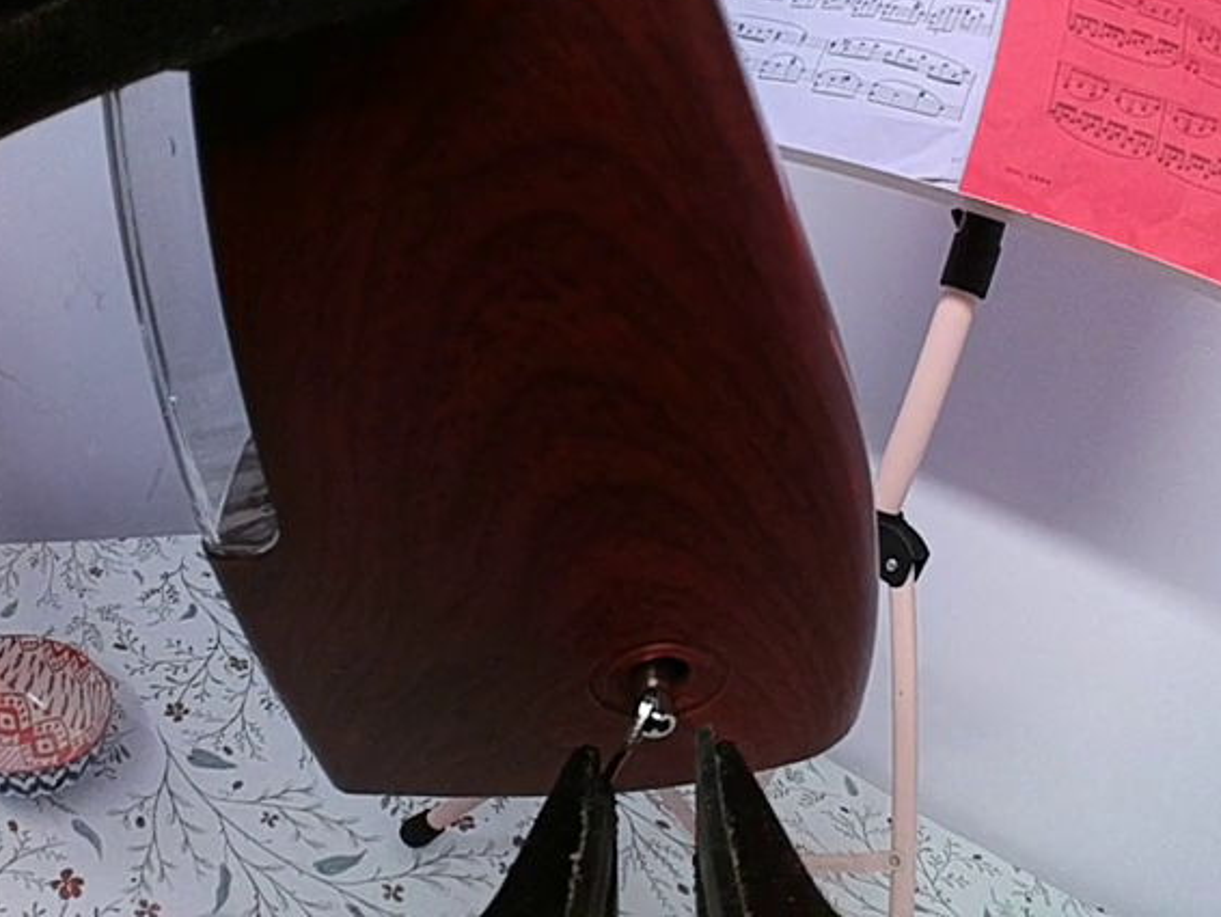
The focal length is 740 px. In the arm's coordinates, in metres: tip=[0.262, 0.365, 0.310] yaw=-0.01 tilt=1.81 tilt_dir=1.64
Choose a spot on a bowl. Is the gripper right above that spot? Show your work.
Bowl: pixel (63, 710)
Spot straight below the gripper: (653, 771)
Offset right in the picture ≈ -0.281 m
Offset up in the picture ≈ 0.188 m
Picture right, in the arm's axes = (cos(yaw), sin(yaw)) = (cos(-0.01), sin(-0.01)) = (1.000, -0.010)
Picture up, in the arm's axes = (-sin(yaw), cos(yaw)) = (0.010, 1.000)
Move = offset right × picture right + offset up × picture up = -0.281 × (1.000, -0.010) + 0.188 × (0.010, 1.000) = (-0.279, 0.191) m
New position = tip + move = (0.262, 0.365) + (-0.279, 0.191) = (-0.017, 0.556) m
Distance to move = √((-0.279)² + 0.191²) = 0.338 m
Lined up (within 0.02 m)? 0.338 ≥ 0.02, so no
